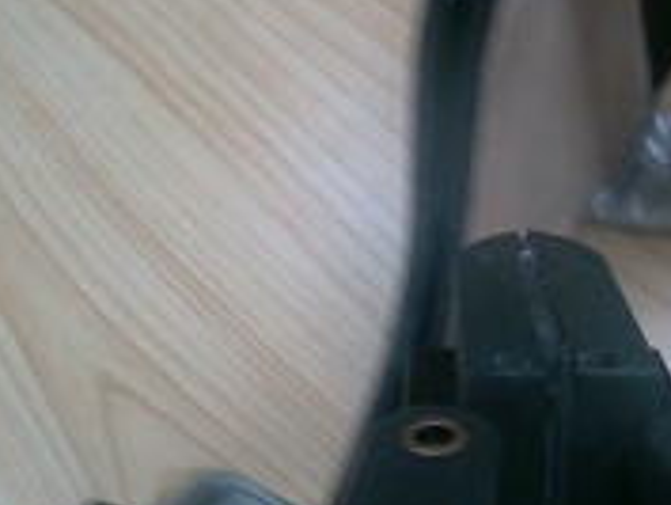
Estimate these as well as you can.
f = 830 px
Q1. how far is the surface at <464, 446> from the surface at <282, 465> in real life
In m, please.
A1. 0.119 metres

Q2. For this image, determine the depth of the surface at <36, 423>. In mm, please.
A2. 204 millimetres

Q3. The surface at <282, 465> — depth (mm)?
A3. 183 millimetres

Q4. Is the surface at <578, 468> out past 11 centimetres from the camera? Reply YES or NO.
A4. NO

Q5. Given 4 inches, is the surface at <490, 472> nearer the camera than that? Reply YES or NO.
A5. YES

